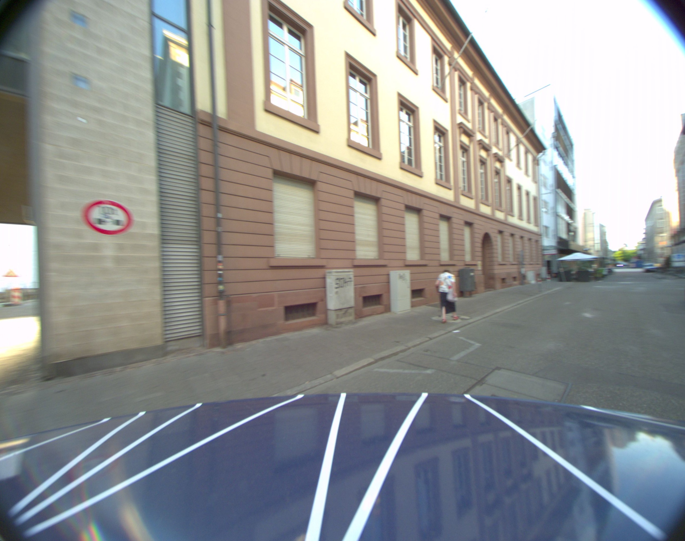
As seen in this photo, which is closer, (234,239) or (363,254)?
(234,239)

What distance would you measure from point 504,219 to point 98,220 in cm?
2070

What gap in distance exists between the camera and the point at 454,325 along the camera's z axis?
23.2 ft

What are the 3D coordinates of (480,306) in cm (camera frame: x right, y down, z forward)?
(583, 142, 1026)

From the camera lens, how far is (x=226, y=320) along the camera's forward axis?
4986 millimetres

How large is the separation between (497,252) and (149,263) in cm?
1810

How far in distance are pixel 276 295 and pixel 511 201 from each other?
20.8 metres

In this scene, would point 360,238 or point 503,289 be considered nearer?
point 360,238

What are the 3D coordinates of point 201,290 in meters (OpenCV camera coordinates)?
(-2.79, 0.33, 4.72)

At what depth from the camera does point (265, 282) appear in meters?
5.57

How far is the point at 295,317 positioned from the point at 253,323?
3.91 feet

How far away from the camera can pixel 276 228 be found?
6.03m

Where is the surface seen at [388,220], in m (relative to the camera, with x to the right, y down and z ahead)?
(1.60, -1.86, 8.58)

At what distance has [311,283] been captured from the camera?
20.9 ft

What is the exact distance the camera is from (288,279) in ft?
19.6

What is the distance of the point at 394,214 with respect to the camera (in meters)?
8.85

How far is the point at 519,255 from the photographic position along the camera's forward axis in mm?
19405

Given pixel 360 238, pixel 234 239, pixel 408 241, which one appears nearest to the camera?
pixel 234 239

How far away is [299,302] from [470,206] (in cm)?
1187

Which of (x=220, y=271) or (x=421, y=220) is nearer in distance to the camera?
(x=220, y=271)

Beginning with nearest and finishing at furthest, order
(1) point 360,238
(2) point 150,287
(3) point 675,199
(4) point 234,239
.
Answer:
1. (2) point 150,287
2. (4) point 234,239
3. (1) point 360,238
4. (3) point 675,199

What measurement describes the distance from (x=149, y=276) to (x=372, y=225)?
633 centimetres

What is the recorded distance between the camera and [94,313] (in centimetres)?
1318
